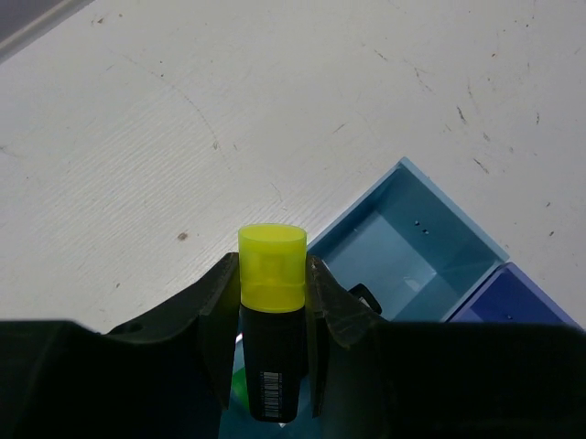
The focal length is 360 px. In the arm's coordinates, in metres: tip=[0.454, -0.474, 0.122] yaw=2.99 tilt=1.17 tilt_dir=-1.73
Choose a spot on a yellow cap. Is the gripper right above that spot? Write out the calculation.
Yellow cap: pixel (272, 271)
Going straight down, the gripper lands at: (273, 263)
Error right in the image: about 0.000 m
Error up in the image: about -0.006 m
Image right, in the arm's axes = (cos(yaw), sin(yaw)) = (cos(2.99), sin(2.99)) = (-0.989, 0.151)
Image up, in the arm's axes = (-sin(yaw), cos(yaw)) = (-0.151, -0.989)
Move = error right * image right + error up * image up = 0.000 * (-0.989, 0.151) + (-0.006) * (-0.151, -0.989) = (0.001, 0.006) m
New position = tip + move = (0.454, -0.474) + (0.001, 0.006) = (0.455, -0.468) m
Distance to move = sqrt(0.001^2 + 0.006^2) = 0.006 m
Lined up (within 0.02 m)? 0.006 < 0.02, so yes
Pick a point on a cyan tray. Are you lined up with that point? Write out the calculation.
Cyan tray: pixel (403, 248)
Going straight down, the gripper lands at: (273, 263)
Error right in the image: about 0.090 m
Error up in the image: about 0.029 m
Image right, in the arm's axes = (cos(yaw), sin(yaw)) = (cos(2.99), sin(2.99)) = (-0.989, 0.151)
Image up, in the arm's axes = (-sin(yaw), cos(yaw)) = (-0.151, -0.989)
Move = error right * image right + error up * image up = 0.090 * (-0.989, 0.151) + 0.029 * (-0.151, -0.989) = (-0.093, -0.015) m
New position = tip + move = (0.454, -0.474) + (-0.093, -0.015) = (0.361, -0.489) m
Distance to move = sqrt((-0.093)^2 + (-0.015)^2) = 0.094 m
Lined up (within 0.02 m)? 0.094 >= 0.02, so no
